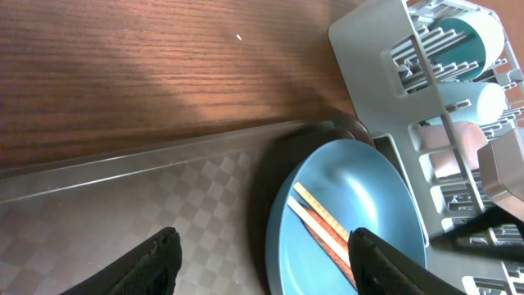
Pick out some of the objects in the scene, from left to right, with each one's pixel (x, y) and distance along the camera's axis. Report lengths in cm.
- grey tray: [61, 224], 16.2 cm
- wooden stick: [291, 201], 24.4 cm
- wooden stick: [298, 187], 25.5 cm
- light blue bowl: [351, 179], 30.2 cm
- grey dish rack: [382, 48], 31.9 cm
- pink cup: [472, 138], 30.3 cm
- light blue cup: [484, 43], 41.0 cm
- light blue cup: [488, 100], 36.3 cm

